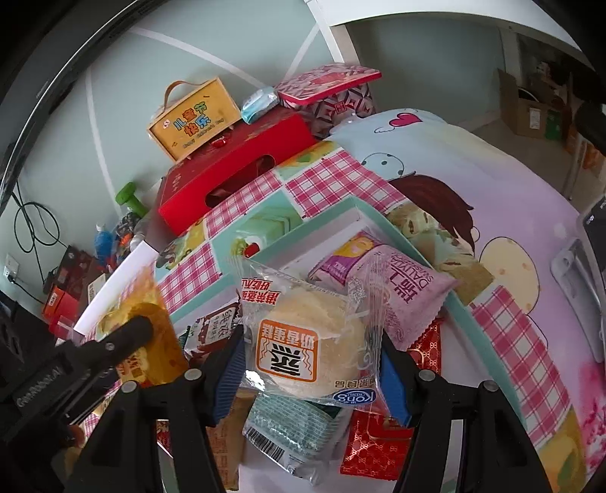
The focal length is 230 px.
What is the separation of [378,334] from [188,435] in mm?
88

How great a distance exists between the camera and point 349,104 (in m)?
0.432

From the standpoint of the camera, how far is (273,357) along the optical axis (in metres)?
0.102

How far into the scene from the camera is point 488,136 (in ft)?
2.561

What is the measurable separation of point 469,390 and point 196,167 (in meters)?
0.523

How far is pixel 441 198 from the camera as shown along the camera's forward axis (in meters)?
0.193

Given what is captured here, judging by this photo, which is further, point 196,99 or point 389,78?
point 389,78

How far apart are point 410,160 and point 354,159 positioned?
74mm

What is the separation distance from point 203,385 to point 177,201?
420 mm

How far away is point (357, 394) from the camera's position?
96 millimetres

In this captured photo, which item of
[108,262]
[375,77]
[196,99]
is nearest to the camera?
[375,77]

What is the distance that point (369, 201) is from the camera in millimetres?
231

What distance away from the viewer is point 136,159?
1.563 feet

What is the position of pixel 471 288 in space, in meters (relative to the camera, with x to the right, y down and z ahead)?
(0.123, 0.015, 0.143)

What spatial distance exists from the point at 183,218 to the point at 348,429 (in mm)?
438

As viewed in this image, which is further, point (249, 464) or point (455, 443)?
point (249, 464)

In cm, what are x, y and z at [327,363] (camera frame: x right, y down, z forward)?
(0.9, 4.3, 9.9)

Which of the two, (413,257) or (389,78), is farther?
(389,78)

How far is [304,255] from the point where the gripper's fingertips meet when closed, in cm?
10.8

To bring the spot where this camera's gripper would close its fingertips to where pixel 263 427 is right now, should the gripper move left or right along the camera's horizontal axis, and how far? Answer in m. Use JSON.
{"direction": "left", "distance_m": 0.031}

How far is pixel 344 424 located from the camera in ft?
0.397

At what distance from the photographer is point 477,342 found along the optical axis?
110mm

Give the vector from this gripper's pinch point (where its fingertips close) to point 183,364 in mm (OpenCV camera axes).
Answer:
(-87, 30, 6)

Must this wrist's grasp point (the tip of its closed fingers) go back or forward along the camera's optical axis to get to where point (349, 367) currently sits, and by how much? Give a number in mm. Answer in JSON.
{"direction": "back", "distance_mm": 31}

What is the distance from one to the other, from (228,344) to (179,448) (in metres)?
0.057

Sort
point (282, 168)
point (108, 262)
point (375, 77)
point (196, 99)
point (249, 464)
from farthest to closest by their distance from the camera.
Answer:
point (108, 262) → point (196, 99) → point (375, 77) → point (282, 168) → point (249, 464)

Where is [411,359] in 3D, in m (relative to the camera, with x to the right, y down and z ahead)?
(0.044, 0.038, 0.085)
